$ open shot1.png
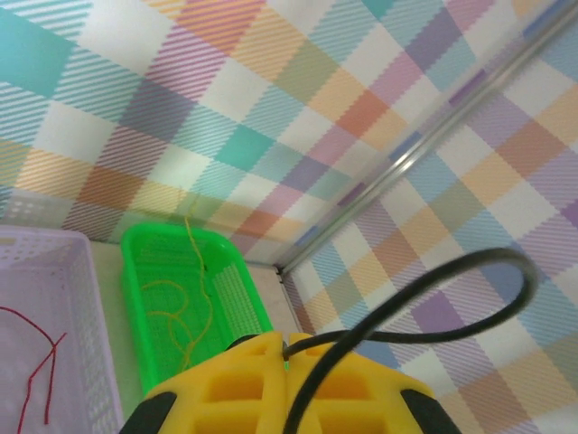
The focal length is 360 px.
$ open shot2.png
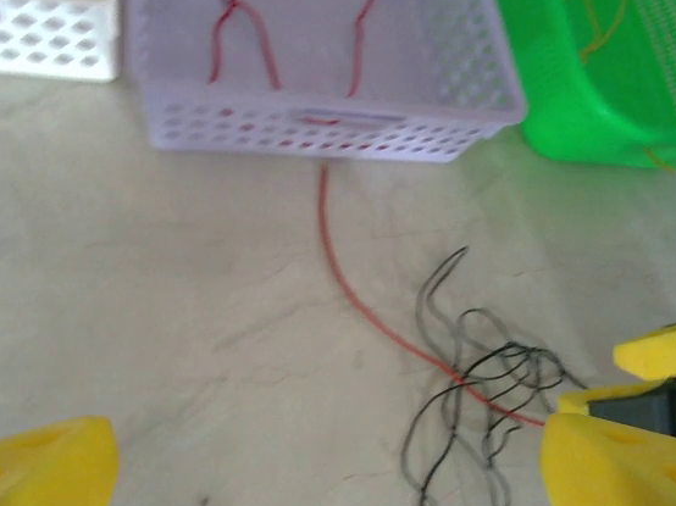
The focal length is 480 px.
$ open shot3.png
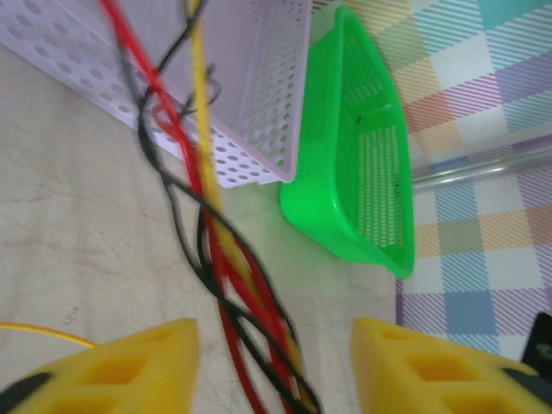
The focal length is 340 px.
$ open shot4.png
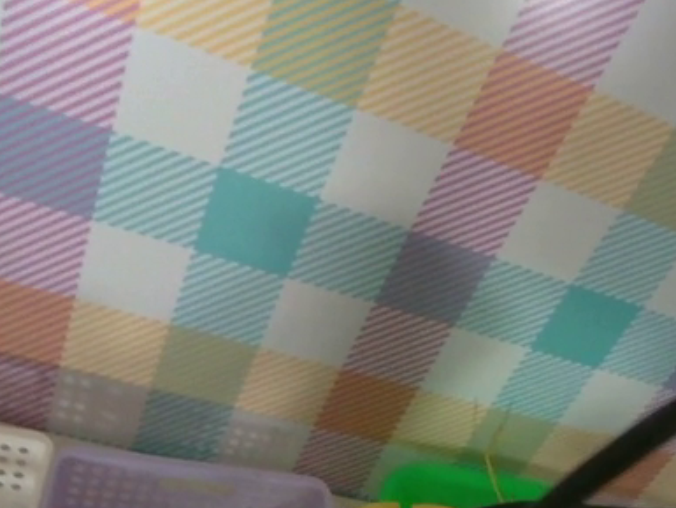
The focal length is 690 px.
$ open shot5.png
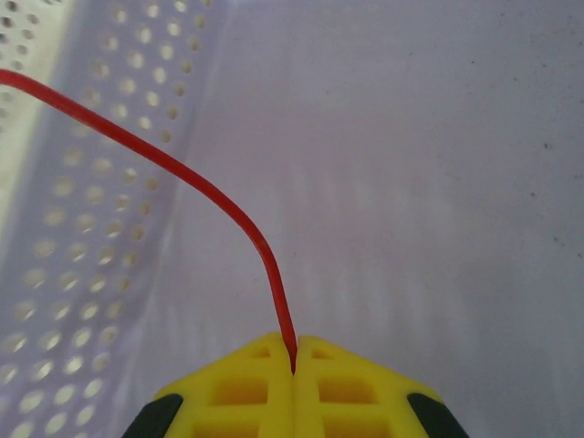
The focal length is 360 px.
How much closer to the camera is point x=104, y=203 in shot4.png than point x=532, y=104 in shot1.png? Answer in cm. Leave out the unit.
10.0
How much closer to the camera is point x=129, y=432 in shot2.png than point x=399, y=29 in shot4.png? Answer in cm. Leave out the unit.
27.2
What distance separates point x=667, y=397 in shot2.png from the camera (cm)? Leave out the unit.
21.6
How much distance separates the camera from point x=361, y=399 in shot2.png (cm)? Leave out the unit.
31.0
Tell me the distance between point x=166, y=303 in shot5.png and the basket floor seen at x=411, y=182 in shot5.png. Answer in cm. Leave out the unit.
15.0
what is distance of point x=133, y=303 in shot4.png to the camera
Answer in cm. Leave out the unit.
66.0
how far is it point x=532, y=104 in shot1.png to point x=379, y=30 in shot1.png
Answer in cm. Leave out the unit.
37.5
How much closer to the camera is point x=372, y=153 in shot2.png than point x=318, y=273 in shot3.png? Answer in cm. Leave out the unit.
11.0
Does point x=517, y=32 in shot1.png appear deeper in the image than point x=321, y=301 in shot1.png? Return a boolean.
False
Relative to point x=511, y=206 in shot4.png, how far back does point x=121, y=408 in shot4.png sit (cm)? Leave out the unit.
11.5
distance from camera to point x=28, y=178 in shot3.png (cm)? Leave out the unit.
21.5
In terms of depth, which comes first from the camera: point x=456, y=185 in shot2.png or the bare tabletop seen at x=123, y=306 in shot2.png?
bare tabletop seen at x=123, y=306 in shot2.png
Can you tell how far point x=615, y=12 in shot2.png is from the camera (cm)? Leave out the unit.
55.8
